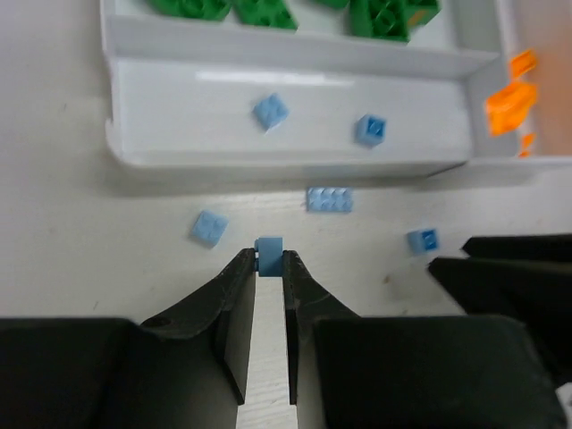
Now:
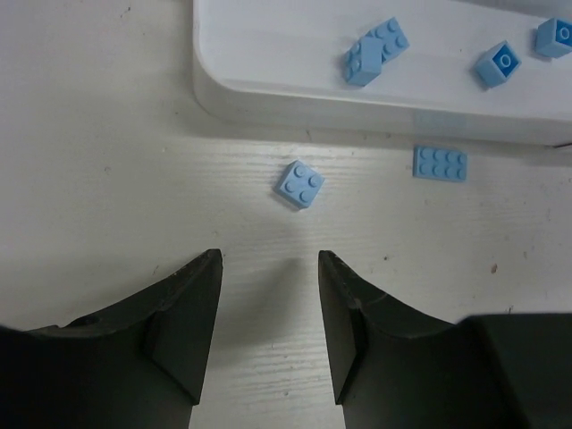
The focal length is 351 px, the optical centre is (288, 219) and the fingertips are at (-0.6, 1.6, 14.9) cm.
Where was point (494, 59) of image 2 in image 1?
[365, 127]
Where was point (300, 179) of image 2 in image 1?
[208, 223]
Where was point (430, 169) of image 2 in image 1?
[320, 204]
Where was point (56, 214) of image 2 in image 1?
[11, 269]
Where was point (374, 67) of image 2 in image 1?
[262, 133]
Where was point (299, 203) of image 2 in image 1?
[209, 242]
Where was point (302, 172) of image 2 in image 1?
[209, 218]
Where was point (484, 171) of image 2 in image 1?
[367, 201]
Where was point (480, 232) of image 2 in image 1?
[369, 251]
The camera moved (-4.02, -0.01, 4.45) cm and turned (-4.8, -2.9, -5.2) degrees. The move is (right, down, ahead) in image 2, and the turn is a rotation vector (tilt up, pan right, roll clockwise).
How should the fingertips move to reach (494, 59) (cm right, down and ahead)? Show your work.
Same point in image 1: (365, 127)
Lens distortion: small
With the camera's turn undone = (365, 127) rotated by (4.8, 2.9, 5.2) degrees = (396, 102)
Disparity in x = 396 - 494 = -98 px
Pixels from centre = 396 - 288 = 108 px
Depth = (focal length * move right - pixels from centre * move ahead) / disparity = (351 * (-4.02) - 108 * 4.45) / (-98) = (-1411.02 - 480.6) / (-98) = -1891.62 / (-98) = 19.3 cm
Right of the camera: about 11.5 cm
Down from the camera: about -8.9 cm
Offset = (right, down, depth) - fingertips = (11.5, -8.9, 19.3) - (-0.6, 1.6, 14.9) = (12.1, -10.5, 4.4) cm
Would closing now pinch that exact spot? no
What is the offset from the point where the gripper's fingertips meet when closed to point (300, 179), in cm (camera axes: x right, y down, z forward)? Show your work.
Same point in image 1: (208, 223)
Lens distortion: small
With the camera's turn undone = (208, 223) rotated by (4.8, 2.9, 5.2) degrees = (228, 187)
Disparity in x = 228 - 300 = -72 px
Pixels from centre = 228 - 288 = -60 px
Depth = (focal length * move right - pixels from centre * move ahead) / disparity = (351 * (-4.02) - (-60) * 4.45) / (-72) = (-1411.02 - (-267)) / (-72) = -1144.02 / (-72) = 15.9 cm
Right of the camera = (x - centre x) * depth / focal length = (300 - 288) * 15.9 / 351 = 0.5 cm
Down from the camera = (y - centre y) * depth / focal length = (179 - 219) * 15.9 / 351 = -1.8 cm
Offset = (right, down, depth) - fingertips = (0.5, -1.8, 15.9) - (-0.6, 1.6, 14.9) = (1.1, -3.4, 1.0) cm
Would closing now pinch that exact spot? no
